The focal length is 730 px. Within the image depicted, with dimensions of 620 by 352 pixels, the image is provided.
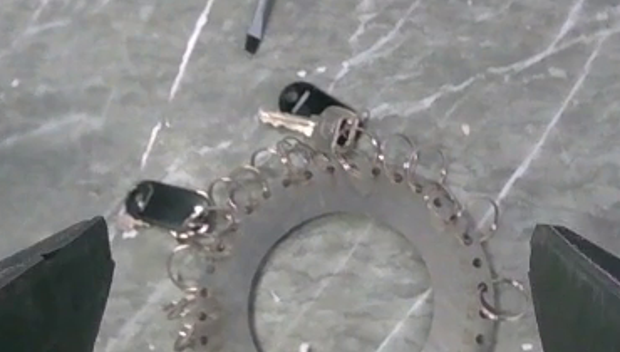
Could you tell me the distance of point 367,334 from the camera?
0.332 m

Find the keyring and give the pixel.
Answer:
(470, 297)

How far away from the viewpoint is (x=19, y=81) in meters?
0.433

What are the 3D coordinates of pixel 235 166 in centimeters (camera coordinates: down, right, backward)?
(-0.5, -3.8, -37.9)

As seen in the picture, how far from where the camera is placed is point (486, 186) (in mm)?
345

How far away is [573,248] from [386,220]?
22.4 cm

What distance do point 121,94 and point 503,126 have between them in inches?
8.30

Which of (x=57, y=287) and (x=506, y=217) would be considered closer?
(x=57, y=287)

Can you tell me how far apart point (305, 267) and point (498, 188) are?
0.326 ft

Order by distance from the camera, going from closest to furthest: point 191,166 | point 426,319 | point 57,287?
point 57,287 → point 426,319 → point 191,166

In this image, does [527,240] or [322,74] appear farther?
[322,74]

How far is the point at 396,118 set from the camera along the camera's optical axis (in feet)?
1.210

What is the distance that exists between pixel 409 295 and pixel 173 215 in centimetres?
12.7

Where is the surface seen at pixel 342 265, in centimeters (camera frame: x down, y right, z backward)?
(4.2, 1.6, -34.7)

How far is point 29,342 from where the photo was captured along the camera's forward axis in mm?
115

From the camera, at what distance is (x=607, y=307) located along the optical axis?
10.4 cm

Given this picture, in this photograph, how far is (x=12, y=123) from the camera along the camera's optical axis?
423 mm

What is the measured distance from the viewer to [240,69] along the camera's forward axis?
40.2 centimetres

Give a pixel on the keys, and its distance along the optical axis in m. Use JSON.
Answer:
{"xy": [342, 131], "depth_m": 0.370}
